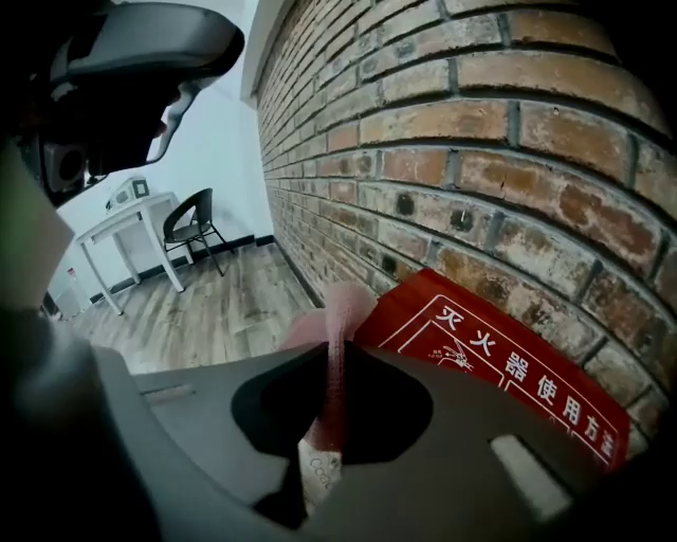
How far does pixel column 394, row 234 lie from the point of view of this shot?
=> roughly 26.3 centimetres
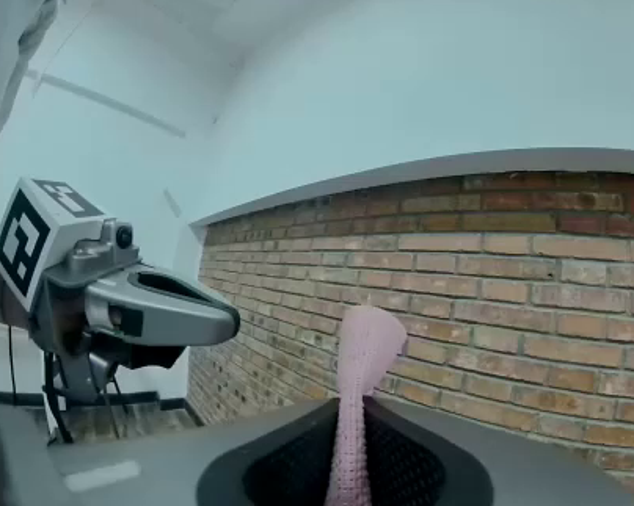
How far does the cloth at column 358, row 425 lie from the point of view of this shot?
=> roughly 8.2 centimetres
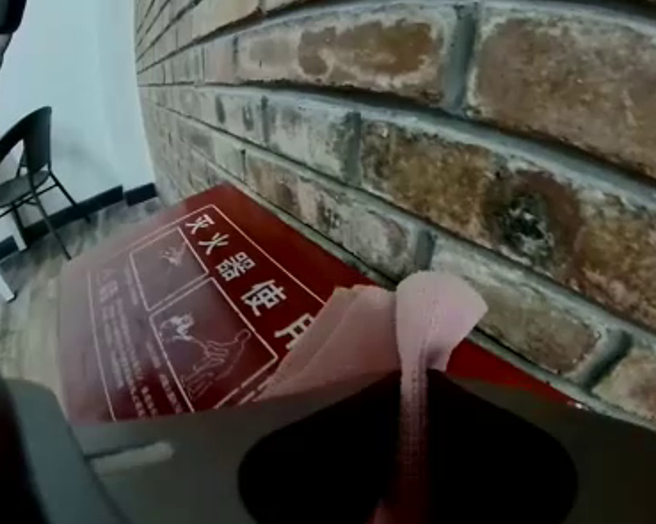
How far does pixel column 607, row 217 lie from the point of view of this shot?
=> roughly 6.3 centimetres
